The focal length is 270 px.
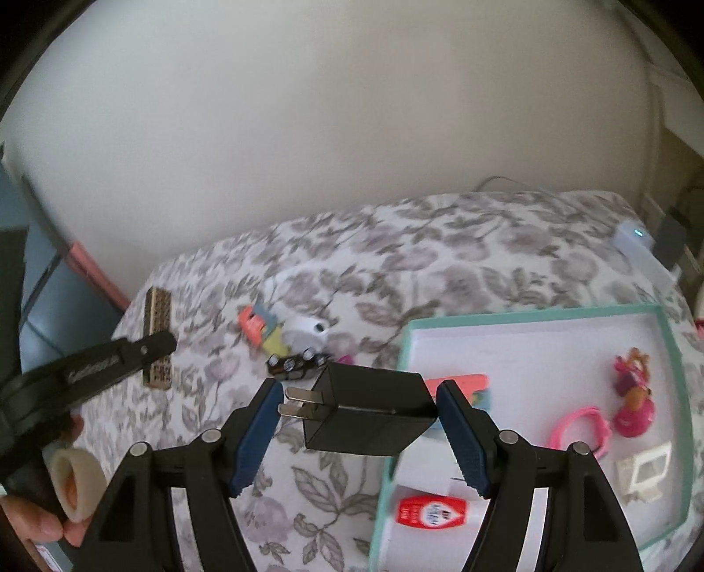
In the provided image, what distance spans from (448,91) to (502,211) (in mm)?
205

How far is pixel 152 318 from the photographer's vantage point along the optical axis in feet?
0.531

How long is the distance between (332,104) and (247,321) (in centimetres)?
36.5

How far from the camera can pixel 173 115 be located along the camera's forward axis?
36.6cm

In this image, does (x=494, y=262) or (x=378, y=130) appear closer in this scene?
(x=494, y=262)

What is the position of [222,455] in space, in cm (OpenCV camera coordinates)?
(-4.0, 4.3, 6.6)

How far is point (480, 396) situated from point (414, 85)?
1.379 ft

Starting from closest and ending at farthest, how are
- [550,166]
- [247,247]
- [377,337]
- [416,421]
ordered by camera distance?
1. [416,421]
2. [377,337]
3. [550,166]
4. [247,247]

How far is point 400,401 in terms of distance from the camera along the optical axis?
105 mm

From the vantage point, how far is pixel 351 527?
0.174 m

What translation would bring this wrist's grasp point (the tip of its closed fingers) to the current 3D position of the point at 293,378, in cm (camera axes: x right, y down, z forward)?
(-6.6, 3.3, 13.7)

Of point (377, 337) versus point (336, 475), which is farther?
point (377, 337)

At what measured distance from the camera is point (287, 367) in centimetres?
26.5

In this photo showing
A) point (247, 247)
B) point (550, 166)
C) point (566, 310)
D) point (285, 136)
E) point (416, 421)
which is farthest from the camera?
point (247, 247)

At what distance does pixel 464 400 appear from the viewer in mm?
92

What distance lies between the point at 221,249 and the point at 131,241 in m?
0.568

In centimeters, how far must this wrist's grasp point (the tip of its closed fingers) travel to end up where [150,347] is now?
13.8

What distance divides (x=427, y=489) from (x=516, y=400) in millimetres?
105

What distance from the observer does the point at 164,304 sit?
0.175 m

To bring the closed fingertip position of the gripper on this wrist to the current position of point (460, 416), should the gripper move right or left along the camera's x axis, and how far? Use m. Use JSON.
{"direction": "right", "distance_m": 0.035}

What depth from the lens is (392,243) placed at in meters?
0.369

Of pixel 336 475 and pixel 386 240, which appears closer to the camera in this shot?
pixel 336 475

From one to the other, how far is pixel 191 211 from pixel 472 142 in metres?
0.663

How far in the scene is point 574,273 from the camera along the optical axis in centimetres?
23.7

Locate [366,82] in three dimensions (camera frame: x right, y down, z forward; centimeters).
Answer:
(1.4, -35.1, 30.6)

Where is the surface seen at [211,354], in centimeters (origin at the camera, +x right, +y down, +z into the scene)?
(-21.5, 6.5, 35.6)

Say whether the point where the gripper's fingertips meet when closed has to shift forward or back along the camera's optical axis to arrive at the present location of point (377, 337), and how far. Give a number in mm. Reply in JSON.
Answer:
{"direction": "forward", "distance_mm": 155}
